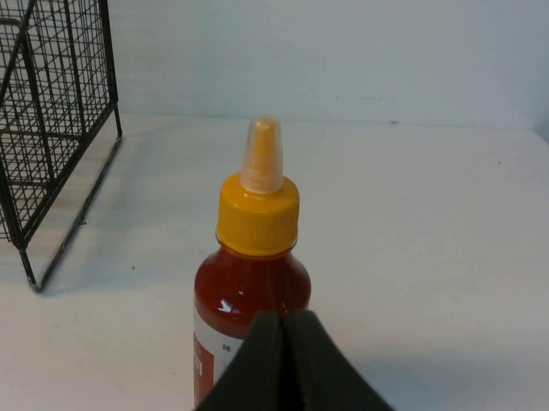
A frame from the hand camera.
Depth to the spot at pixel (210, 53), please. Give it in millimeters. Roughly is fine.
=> 527
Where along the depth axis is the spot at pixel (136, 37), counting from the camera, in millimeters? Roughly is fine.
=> 517
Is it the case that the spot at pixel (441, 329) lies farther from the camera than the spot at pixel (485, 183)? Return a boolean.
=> false
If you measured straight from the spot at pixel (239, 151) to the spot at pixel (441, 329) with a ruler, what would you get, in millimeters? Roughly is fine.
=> 262
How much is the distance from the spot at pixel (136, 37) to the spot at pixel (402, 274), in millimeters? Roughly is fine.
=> 347
